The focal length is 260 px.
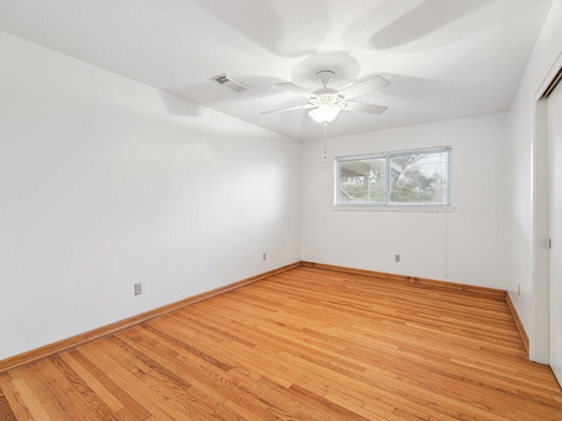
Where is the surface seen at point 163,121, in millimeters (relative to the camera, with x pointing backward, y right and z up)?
(-2880, -1277, 966)

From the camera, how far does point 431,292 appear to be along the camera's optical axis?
3560 mm

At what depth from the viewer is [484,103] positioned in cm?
313

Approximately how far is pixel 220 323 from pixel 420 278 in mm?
2982

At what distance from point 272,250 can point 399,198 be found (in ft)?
7.31

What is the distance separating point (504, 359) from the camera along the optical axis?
6.47 feet

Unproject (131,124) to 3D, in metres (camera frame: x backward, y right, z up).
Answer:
(-2.61, -1.48, 0.85)

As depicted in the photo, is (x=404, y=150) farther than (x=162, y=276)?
Yes

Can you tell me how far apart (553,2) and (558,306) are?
1.83 metres

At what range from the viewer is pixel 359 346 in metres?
2.20

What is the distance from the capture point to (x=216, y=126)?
11.4 feet

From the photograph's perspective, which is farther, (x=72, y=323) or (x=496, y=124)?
(x=496, y=124)

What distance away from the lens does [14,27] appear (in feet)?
6.02

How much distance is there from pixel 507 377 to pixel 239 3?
2.94m

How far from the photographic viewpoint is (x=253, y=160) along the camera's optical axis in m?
4.09

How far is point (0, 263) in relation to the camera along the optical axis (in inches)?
74.3

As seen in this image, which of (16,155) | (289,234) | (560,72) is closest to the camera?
(560,72)

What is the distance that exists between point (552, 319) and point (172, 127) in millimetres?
3662

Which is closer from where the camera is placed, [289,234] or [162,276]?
[162,276]

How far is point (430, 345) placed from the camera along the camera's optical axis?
2.19 m

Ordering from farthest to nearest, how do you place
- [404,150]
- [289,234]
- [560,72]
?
[289,234], [404,150], [560,72]

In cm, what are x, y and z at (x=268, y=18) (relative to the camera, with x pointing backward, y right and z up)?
(-171, -8, 124)

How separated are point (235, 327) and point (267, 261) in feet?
6.08
